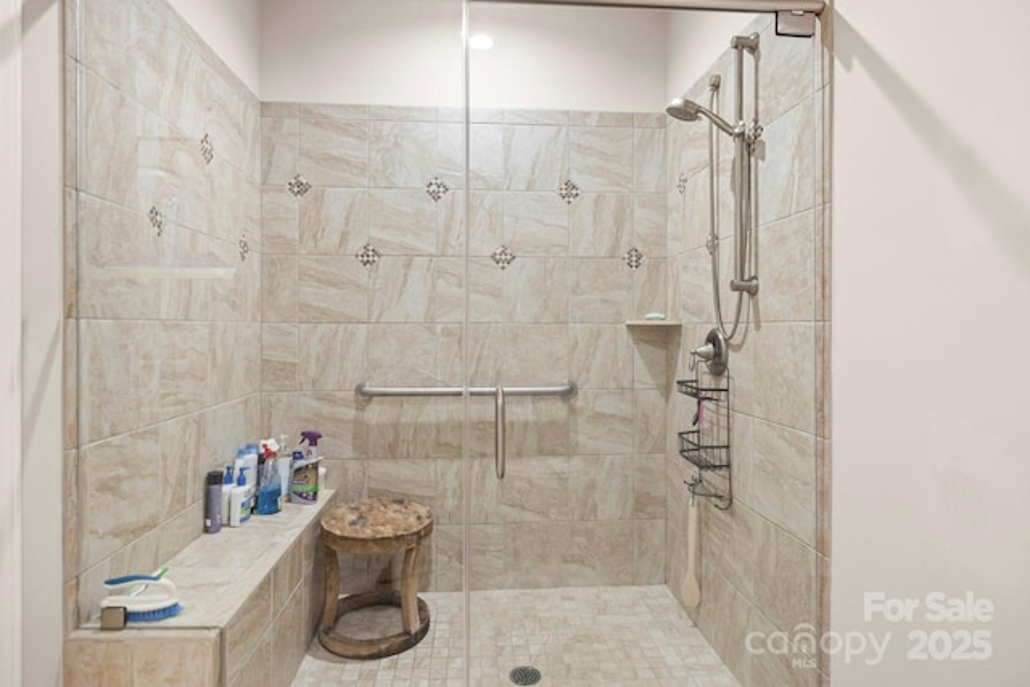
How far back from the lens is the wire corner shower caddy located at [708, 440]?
238.7 cm.

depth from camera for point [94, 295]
219.9 cm.

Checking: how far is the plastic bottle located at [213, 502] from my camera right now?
234.3 cm.

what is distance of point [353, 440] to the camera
241.0 cm.

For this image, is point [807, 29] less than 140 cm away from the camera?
No.

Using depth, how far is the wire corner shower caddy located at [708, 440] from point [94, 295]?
207.6 cm.

